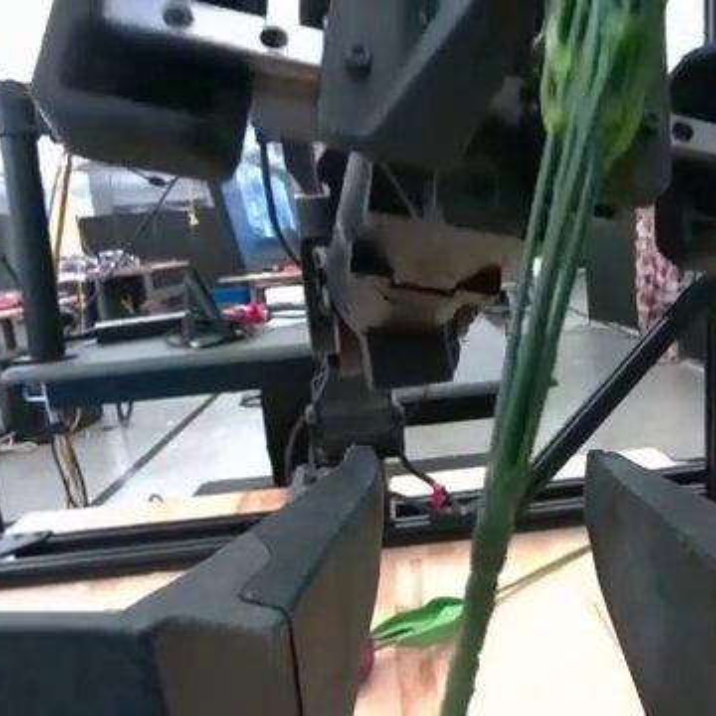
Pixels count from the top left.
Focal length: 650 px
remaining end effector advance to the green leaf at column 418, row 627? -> ~0.274 meters
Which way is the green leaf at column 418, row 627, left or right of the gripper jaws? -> left
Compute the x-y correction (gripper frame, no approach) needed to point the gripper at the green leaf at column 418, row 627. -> left by 0.017 meters, down by 0.281 meters
